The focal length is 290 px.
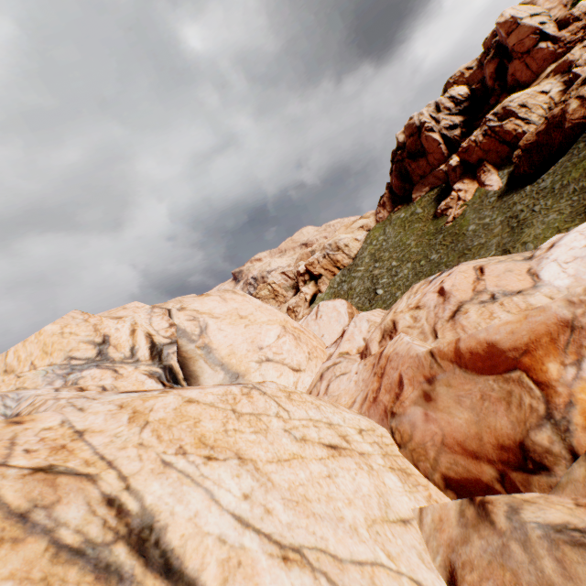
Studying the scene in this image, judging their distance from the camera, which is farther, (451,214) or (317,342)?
(451,214)

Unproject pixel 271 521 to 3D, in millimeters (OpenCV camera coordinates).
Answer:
(-310, 3292, 4223)

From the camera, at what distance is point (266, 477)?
509cm

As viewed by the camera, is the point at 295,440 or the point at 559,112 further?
the point at 559,112

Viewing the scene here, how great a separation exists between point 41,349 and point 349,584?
10.7 metres

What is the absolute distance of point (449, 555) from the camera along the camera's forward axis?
4.57m

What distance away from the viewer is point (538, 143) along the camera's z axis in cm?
2789

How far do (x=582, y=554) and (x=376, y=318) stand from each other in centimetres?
1291

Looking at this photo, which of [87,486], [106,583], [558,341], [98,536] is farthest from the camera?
[558,341]

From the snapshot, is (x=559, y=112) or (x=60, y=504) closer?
(x=60, y=504)

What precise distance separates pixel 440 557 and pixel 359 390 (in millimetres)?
6057

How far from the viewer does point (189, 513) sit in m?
3.83

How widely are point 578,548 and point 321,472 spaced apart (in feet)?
12.1

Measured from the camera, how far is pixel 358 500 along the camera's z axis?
5.46 metres

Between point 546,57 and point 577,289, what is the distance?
158 feet

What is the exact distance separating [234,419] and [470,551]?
4.54 metres

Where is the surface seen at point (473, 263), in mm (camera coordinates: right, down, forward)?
(6789, -1117, 11000)

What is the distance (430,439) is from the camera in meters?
6.84

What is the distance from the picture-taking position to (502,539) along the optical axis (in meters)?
4.20

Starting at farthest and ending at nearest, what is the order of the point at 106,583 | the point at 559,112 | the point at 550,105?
1. the point at 550,105
2. the point at 559,112
3. the point at 106,583

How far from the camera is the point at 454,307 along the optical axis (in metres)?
10.1

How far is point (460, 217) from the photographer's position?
1427 inches

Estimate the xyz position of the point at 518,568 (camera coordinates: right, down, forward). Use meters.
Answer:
(2.99, 3.65, 3.88)
